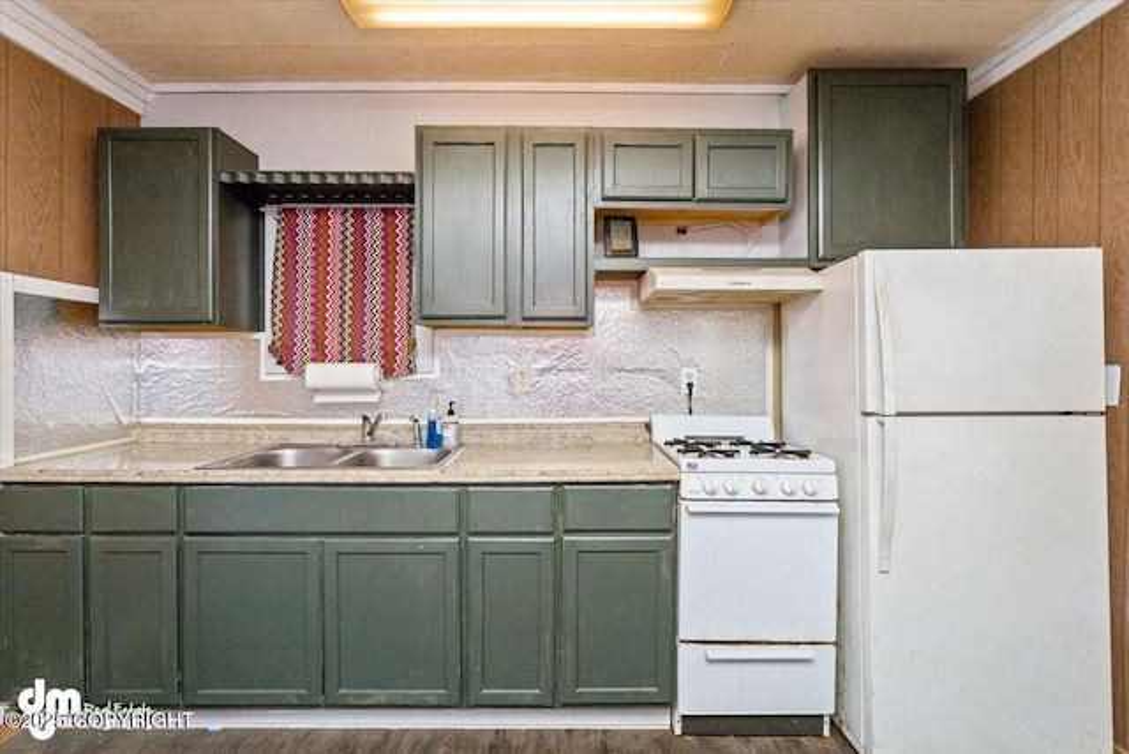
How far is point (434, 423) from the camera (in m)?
2.77
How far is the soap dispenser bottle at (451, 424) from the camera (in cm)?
278.7
